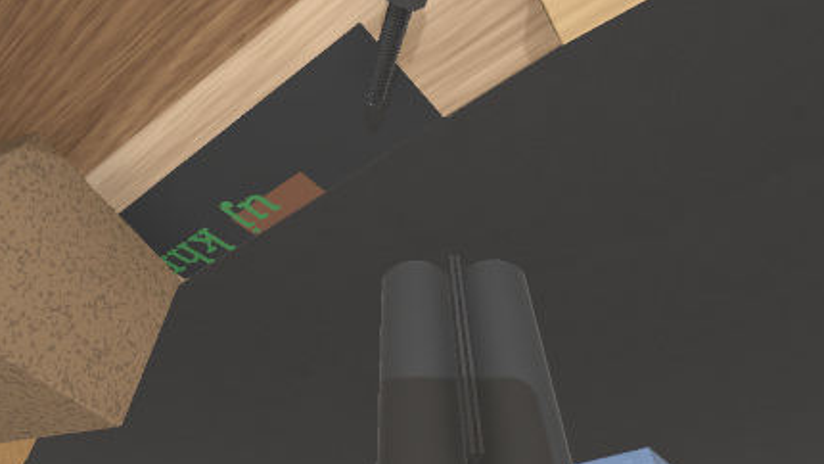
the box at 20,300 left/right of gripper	left
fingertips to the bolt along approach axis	3.0 in
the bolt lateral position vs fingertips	0.5 in to the left
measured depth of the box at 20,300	6.3 in
